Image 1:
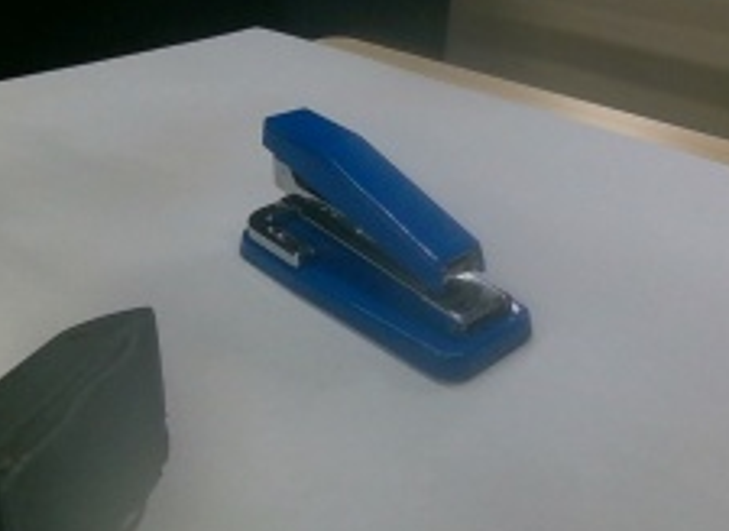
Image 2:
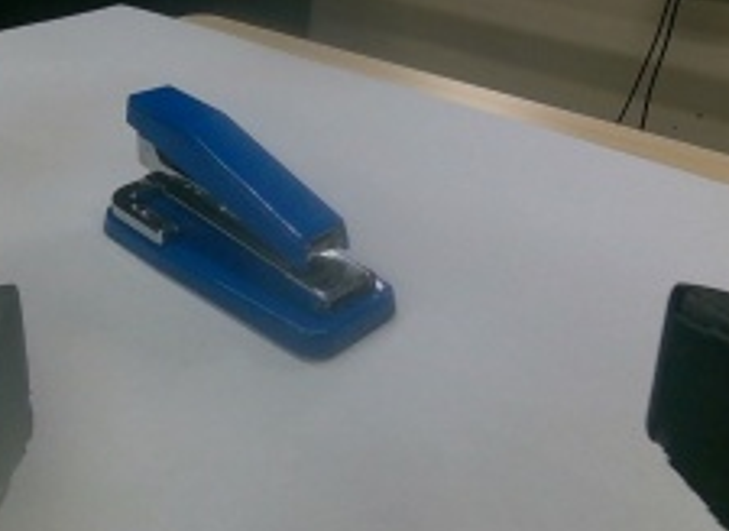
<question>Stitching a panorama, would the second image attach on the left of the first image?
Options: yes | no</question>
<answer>no</answer>
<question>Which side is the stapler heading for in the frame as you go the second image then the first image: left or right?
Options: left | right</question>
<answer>right</answer>
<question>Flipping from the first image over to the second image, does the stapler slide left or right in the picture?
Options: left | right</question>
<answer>left</answer>
